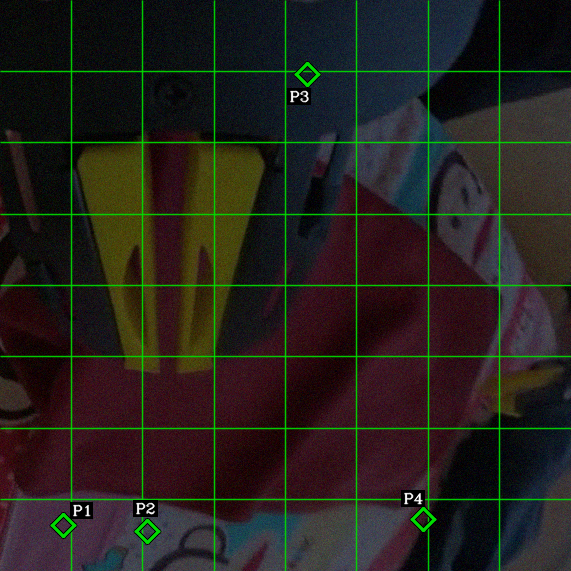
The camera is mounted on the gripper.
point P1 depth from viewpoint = 20.9 centimeters
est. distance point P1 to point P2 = 8.6 centimeters
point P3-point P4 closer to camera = Point P3
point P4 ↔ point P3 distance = 69.4 centimeters
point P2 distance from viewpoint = 25.9 centimeters
